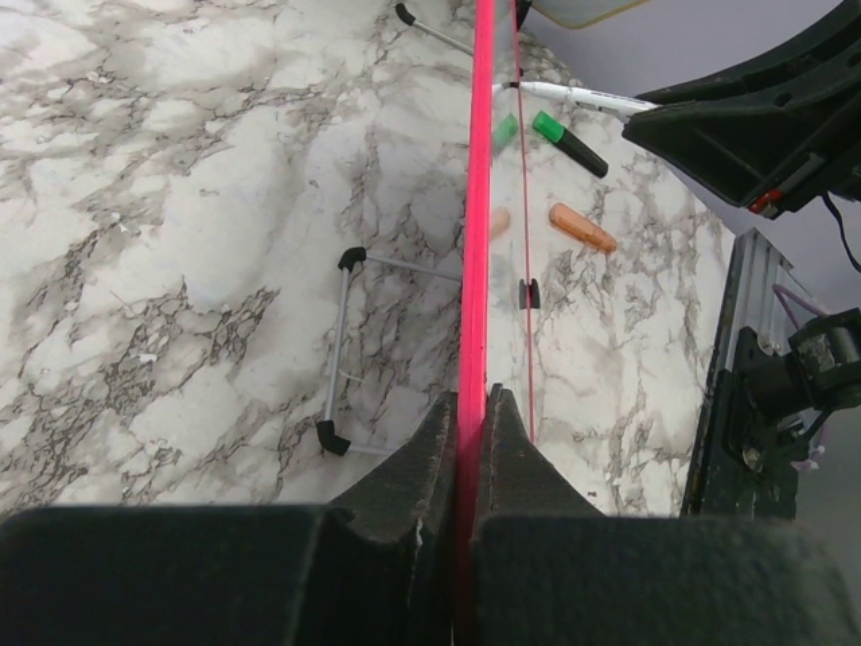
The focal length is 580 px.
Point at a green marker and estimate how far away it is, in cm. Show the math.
Location: (568, 143)
Opposite edges: (534, 117), (606, 171)
Apparent span = sqrt((606 - 534)**2 + (171 - 117)**2) = 90 px
Actual span ~ 10.6 cm
Distance = focal length * actual span / apparent span = 580 * 10.6 / 90 = 68.3 cm
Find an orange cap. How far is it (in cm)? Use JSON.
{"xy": [583, 226], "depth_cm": 60.3}
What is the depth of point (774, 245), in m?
0.858
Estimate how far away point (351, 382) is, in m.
0.388
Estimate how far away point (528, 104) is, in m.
0.671
